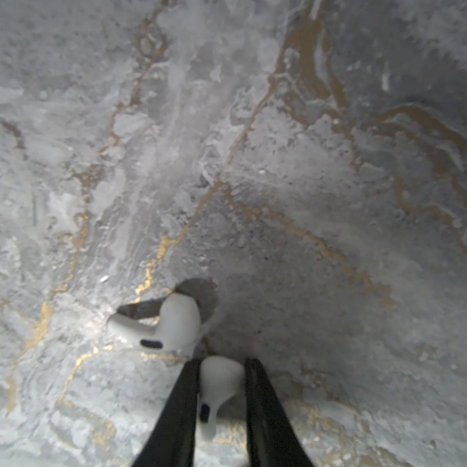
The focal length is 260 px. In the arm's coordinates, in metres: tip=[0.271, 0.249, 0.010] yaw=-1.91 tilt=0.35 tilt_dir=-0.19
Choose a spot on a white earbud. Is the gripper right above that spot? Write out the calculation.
White earbud: at (174, 334)
Spot straight below the gripper: (218, 375)
Error right in the image ≈ -0.013 m
Error up in the image ≈ 0.020 m
Image right, in the arm's axes = (cos(yaw), sin(yaw)) = (cos(-1.91), sin(-1.91)) = (-0.333, -0.943)
Image up, in the arm's axes = (-sin(yaw), cos(yaw)) = (0.943, -0.333)
Move = error right * image right + error up * image up = -0.013 * (-0.333, -0.943) + 0.020 * (0.943, -0.333) = (0.023, 0.006) m
Target = tip + move = (0.271, 0.249) + (0.023, 0.006) = (0.294, 0.255) m
Length of the move = sqrt(0.023^2 + 0.006^2) = 0.024 m
Lined up (within 0.02 m)? 0.024 >= 0.02, so no
